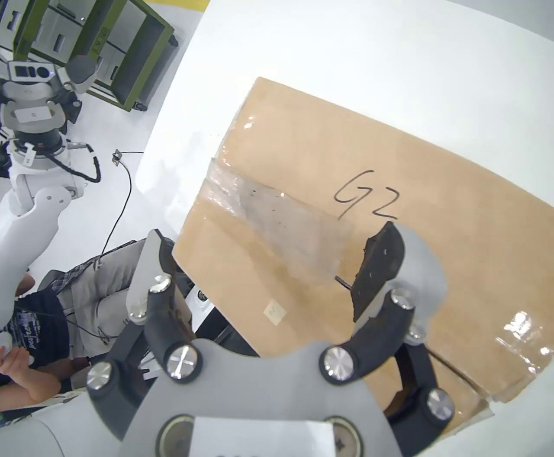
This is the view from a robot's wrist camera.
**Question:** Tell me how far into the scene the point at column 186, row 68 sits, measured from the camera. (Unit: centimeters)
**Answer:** 48 cm

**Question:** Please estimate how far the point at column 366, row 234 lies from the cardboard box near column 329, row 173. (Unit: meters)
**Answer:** 0.06 m

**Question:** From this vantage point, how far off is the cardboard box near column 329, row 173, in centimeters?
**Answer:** 17 cm

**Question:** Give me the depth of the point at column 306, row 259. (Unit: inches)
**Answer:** 7 in

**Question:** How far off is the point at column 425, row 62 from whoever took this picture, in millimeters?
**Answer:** 262 mm

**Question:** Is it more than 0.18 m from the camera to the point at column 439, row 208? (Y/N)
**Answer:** N

